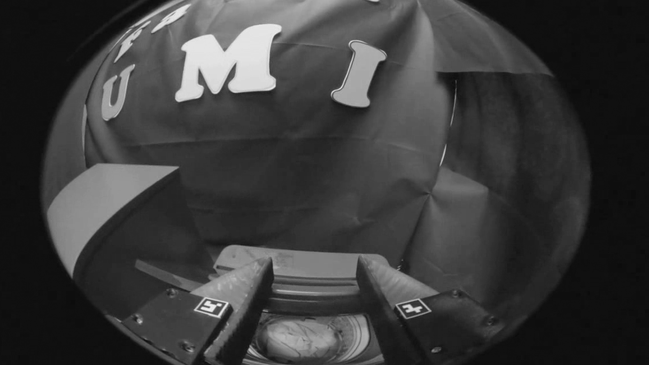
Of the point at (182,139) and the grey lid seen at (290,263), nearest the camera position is the grey lid seen at (290,263).
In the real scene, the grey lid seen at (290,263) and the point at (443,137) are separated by sixty-four centimetres, point to point.
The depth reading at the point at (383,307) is seven centimetres.
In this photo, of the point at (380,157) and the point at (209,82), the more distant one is the point at (380,157).
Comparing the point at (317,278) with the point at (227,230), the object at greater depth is the point at (227,230).
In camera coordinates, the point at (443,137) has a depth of fifty-four centimetres.
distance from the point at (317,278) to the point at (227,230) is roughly sixty-five centimetres
